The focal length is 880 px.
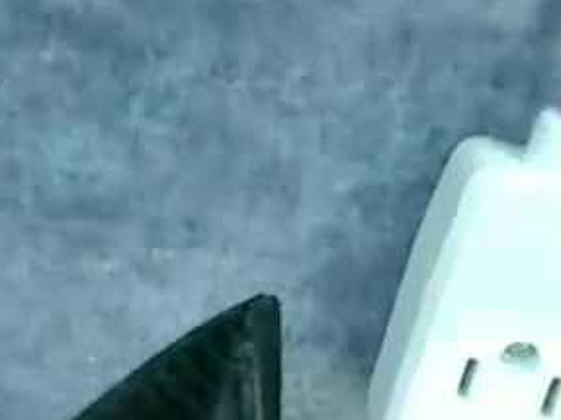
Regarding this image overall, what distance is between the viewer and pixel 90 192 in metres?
0.13

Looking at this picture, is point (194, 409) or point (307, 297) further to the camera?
point (307, 297)

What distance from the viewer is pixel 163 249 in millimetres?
136

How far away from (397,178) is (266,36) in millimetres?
29

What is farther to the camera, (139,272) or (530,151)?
(139,272)

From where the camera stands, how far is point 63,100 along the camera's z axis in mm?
129

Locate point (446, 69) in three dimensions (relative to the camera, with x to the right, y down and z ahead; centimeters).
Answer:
(2.4, -2.0, 12.3)

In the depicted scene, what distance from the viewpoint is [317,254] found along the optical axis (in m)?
0.14

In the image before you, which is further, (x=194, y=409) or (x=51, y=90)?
(x=51, y=90)

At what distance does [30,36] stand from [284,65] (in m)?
0.04

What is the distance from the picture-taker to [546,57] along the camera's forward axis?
4.78 inches

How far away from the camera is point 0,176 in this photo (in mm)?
134

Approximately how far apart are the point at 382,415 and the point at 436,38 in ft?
0.18

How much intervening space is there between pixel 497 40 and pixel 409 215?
0.096 feet

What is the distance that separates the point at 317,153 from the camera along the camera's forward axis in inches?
5.07

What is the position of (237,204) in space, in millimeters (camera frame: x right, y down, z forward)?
(-6, -1, 133)

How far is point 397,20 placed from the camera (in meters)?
0.12

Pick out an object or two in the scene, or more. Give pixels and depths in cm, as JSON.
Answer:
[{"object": "white outlet socket", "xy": [528, 311], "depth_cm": 11.9}]
